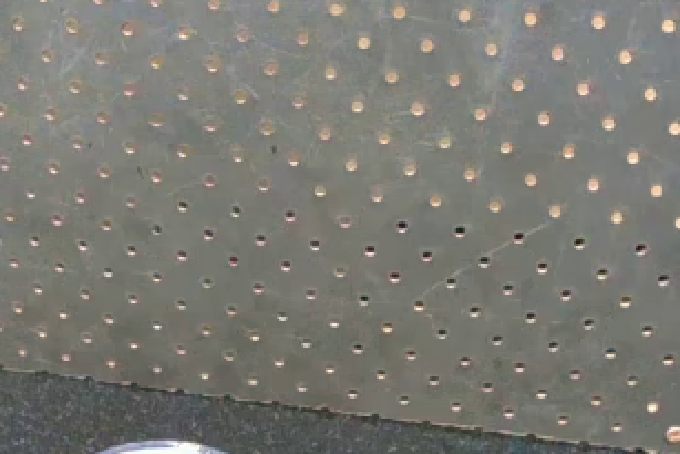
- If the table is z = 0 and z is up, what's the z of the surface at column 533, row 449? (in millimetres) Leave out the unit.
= 0
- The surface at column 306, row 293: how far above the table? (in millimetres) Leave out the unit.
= 60
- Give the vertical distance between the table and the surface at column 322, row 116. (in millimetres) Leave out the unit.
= 145
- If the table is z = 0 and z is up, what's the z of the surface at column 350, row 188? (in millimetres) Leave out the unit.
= 114
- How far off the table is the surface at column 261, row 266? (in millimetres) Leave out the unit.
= 72
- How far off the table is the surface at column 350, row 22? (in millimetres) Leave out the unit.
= 183
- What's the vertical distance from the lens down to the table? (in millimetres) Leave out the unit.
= 221
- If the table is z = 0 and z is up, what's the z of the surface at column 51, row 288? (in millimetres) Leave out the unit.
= 47
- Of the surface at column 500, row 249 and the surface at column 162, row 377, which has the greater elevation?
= surface at column 500, row 249
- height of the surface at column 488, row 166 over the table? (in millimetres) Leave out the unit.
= 128
